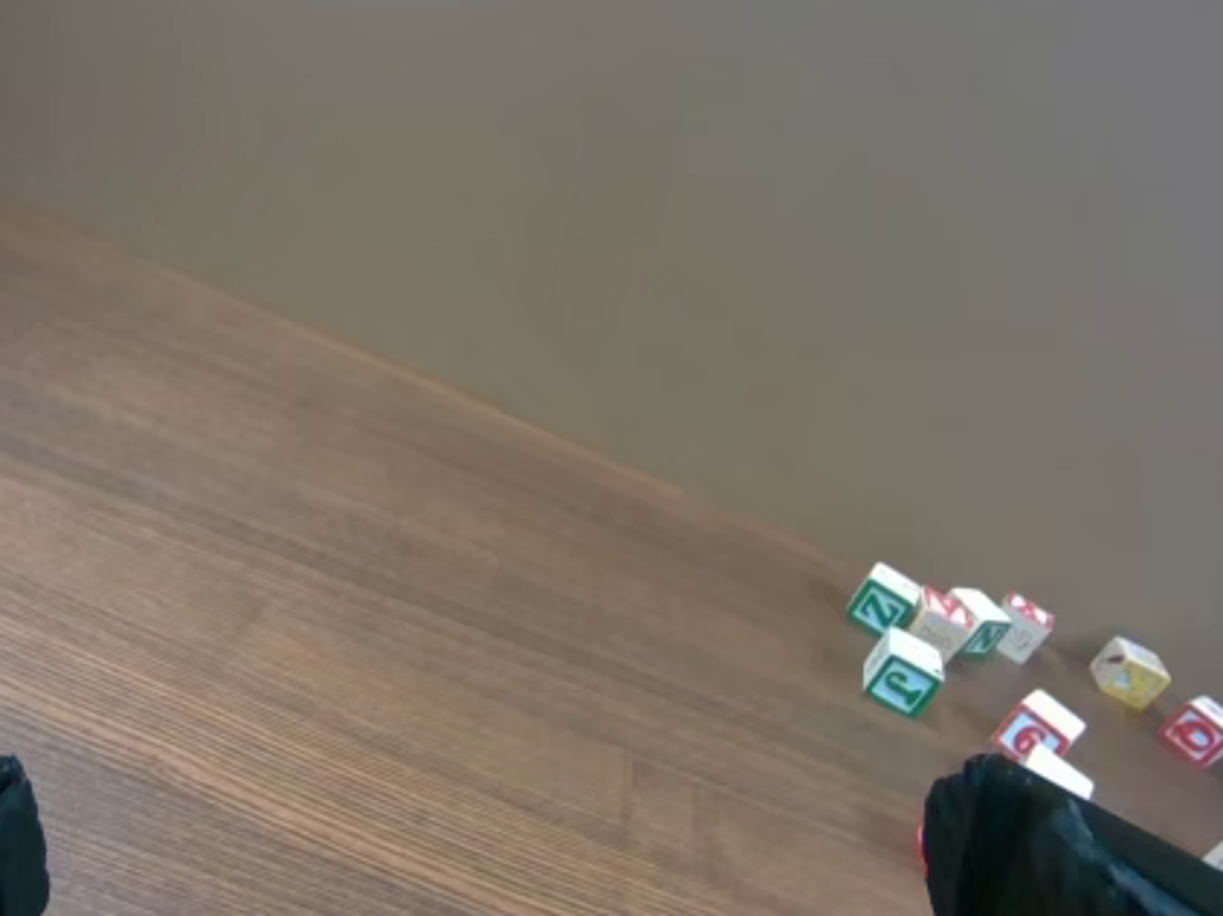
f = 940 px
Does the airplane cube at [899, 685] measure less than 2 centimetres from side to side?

no

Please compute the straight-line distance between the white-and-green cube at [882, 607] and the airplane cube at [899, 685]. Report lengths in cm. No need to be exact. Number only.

8

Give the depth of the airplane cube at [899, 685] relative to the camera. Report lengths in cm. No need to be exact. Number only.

49

